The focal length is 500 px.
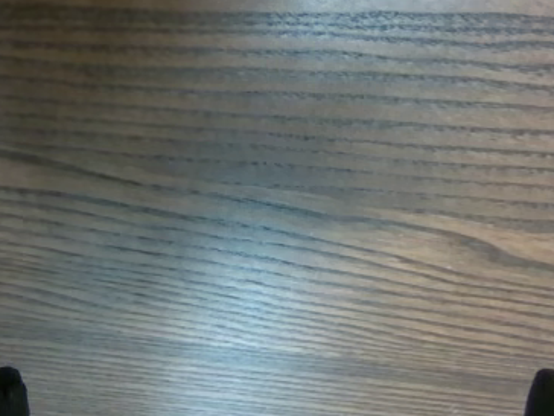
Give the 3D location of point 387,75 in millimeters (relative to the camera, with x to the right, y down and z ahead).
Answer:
(34, -41, 154)

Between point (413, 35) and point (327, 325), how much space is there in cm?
11.2

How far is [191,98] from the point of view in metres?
0.153

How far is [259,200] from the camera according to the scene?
17.1 cm

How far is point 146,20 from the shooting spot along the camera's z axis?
0.467ft

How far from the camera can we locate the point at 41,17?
140mm

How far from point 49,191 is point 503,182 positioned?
15.6 centimetres

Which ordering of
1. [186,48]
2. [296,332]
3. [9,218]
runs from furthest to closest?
[296,332]
[9,218]
[186,48]

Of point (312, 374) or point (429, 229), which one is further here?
point (312, 374)

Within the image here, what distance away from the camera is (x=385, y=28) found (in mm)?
148

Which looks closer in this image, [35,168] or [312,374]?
[35,168]

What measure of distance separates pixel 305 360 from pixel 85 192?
0.111 m

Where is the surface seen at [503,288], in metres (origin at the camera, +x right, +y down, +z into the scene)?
(0.090, 0.032, 0.196)

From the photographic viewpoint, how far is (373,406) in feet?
0.733

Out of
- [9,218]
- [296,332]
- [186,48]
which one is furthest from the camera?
[296,332]

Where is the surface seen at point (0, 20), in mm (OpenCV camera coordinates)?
(-79, -53, 140)

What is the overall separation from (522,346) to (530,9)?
0.452 feet

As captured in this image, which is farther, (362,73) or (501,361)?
(501,361)

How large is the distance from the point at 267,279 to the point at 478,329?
0.093m

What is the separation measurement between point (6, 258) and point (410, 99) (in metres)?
0.150

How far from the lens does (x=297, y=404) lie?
0.220m

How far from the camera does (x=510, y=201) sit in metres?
0.178

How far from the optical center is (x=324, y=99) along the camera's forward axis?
0.156 m
